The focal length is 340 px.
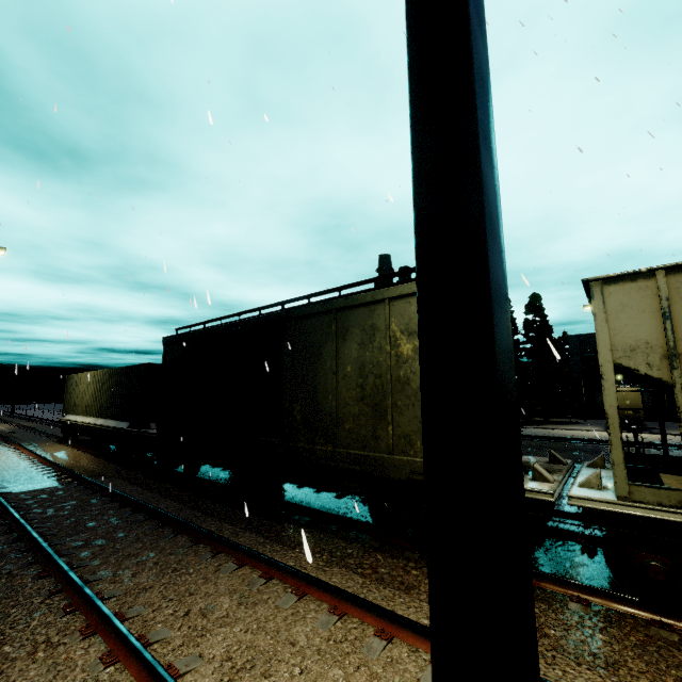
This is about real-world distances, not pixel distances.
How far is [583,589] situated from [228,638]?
4.65 m

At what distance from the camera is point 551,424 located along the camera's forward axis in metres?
33.4

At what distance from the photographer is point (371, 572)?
5516 mm

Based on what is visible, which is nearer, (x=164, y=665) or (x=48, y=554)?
(x=164, y=665)

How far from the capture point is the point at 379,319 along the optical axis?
673 cm

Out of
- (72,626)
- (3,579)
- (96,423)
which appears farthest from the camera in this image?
(96,423)

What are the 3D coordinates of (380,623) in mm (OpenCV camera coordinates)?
(476, 3371, 4062)

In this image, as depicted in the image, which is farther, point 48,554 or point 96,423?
point 96,423

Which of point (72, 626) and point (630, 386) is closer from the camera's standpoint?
point (72, 626)

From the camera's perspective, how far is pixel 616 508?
13.9 feet

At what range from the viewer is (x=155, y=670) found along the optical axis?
3.21 meters

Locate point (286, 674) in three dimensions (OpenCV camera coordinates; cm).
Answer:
(-55, 336, 344)

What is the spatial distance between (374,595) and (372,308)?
4.73 meters

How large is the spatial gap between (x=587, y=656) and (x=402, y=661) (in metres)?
2.07

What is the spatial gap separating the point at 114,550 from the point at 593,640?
24.3 ft

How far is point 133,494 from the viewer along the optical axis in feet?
31.9

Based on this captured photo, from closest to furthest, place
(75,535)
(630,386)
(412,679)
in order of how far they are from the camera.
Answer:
1. (412,679)
2. (75,535)
3. (630,386)

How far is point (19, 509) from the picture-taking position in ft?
27.7

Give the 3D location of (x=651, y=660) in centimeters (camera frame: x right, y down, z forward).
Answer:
(331, 340, 364)

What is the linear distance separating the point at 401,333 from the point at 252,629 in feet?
15.8

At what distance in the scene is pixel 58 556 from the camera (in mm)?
5488

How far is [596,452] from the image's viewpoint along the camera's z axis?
18.0 meters

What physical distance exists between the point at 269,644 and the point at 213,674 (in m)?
0.63
